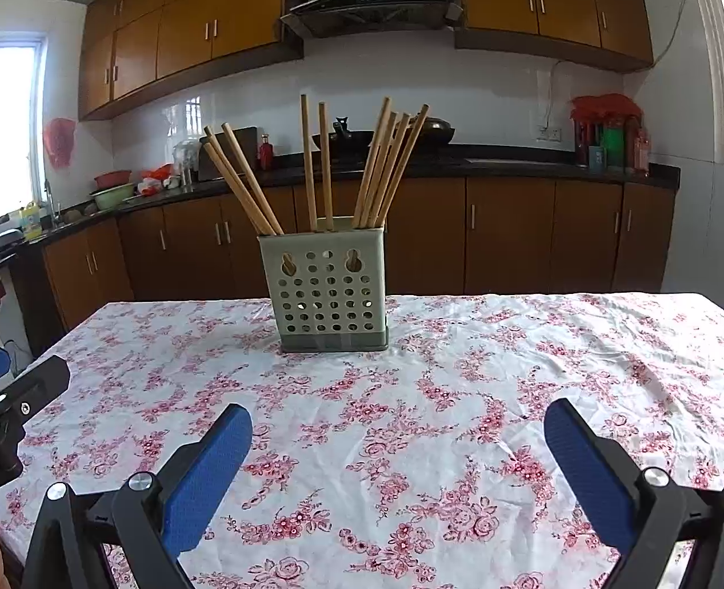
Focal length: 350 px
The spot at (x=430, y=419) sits 28.9 centimeters from the camera.
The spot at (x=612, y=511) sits 5.5 centimeters from the camera.
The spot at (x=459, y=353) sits 38.5 centimeters from the camera.
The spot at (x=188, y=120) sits 197.2 centimeters from the camera.
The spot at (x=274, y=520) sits 20.4 centimeters from the camera.
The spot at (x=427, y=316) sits 47.0 centimeters from the camera.
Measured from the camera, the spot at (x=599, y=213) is 134.8 centimeters away.
